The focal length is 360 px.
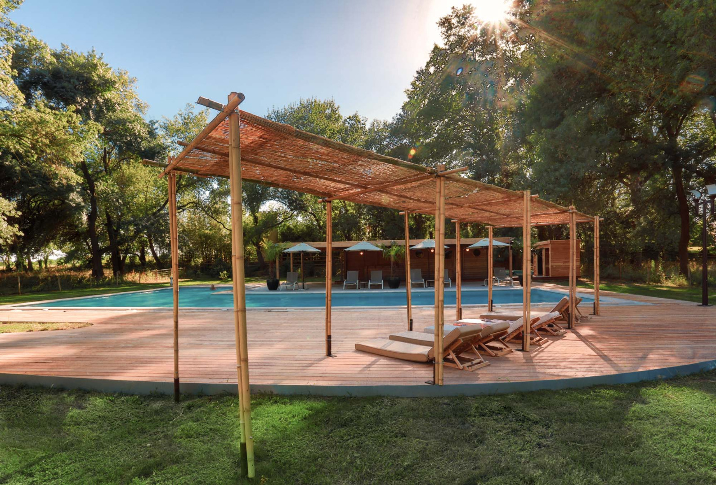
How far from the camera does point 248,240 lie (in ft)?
93.0

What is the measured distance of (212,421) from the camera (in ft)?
11.0

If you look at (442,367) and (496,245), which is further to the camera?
(496,245)

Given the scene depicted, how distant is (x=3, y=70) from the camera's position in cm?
1165

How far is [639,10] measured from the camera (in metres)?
9.70

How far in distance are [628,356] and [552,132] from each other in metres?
11.2

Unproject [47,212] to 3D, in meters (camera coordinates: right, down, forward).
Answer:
(-18.50, -1.81, 21.59)

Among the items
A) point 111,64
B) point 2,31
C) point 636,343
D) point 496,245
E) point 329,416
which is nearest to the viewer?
point 329,416

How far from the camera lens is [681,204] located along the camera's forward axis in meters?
16.5

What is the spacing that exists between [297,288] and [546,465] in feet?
50.3

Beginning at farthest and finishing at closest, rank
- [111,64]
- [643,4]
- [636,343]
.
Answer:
[111,64]
[643,4]
[636,343]

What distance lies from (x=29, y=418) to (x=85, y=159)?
24091 millimetres

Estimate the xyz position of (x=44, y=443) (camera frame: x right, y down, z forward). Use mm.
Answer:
(-2631, 1695, 3045)

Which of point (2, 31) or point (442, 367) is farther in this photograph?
point (2, 31)

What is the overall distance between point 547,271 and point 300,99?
23205 mm

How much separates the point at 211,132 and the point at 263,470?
99.4 inches

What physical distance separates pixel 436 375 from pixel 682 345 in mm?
4334

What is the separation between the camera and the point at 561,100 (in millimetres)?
14359

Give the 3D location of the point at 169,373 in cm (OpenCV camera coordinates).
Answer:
(-228, 159, 437)

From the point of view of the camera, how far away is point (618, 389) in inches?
158

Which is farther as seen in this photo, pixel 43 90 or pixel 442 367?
pixel 43 90

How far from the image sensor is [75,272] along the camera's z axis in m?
21.2

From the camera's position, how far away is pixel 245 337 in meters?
2.55
